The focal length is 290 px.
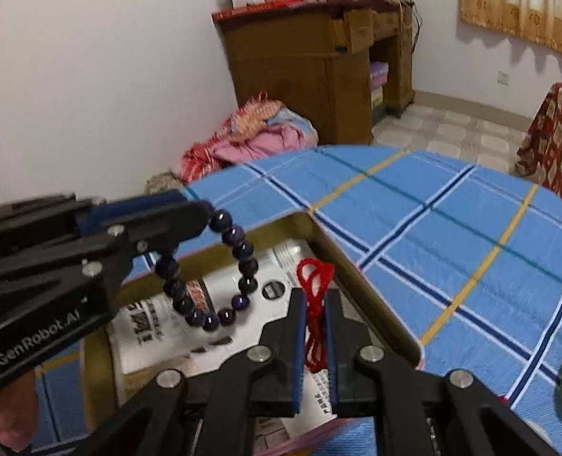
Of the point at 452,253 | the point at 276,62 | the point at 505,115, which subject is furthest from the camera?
the point at 505,115

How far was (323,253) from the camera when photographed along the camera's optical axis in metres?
0.22

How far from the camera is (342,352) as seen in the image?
0.271 ft

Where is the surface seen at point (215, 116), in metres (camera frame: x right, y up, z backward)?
(-0.324, 0.530, -1.308)

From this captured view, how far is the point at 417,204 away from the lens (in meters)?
0.25

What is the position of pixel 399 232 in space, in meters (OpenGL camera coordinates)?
(0.101, -0.005, -0.237)

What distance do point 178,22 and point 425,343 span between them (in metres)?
1.32

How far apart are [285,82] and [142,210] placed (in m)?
1.17

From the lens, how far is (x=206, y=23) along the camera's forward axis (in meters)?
1.04

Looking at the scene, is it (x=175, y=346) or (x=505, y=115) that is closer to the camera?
(x=175, y=346)

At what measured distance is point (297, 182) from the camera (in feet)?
1.03

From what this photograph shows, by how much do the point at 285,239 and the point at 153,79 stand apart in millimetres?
1082

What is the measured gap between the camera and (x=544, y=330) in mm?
135

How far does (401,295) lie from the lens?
19.7 cm

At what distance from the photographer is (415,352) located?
12.7cm

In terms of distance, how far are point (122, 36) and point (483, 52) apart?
2.02m

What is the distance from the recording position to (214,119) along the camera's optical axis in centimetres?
130.9

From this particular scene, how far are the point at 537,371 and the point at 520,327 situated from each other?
0.121 ft

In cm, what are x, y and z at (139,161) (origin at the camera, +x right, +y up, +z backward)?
(-58.7, 26.7, -108.3)

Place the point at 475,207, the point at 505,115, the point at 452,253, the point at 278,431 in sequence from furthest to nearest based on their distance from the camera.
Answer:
the point at 505,115 → the point at 475,207 → the point at 452,253 → the point at 278,431

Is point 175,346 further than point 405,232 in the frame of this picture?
No

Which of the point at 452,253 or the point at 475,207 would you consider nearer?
the point at 452,253

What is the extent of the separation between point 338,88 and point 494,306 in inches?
41.89
